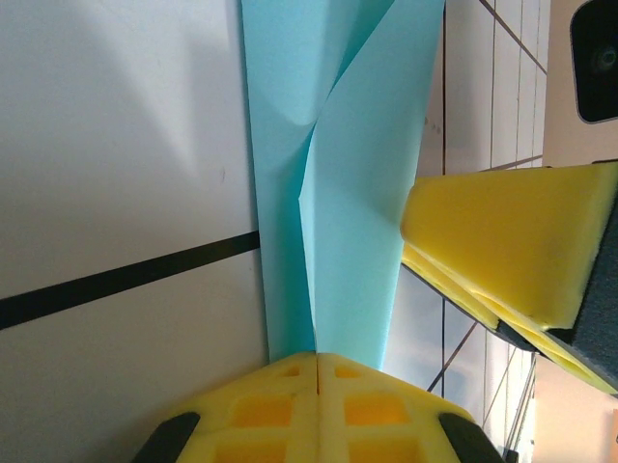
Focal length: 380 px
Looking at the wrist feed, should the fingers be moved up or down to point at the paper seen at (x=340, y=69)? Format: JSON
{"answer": "up"}
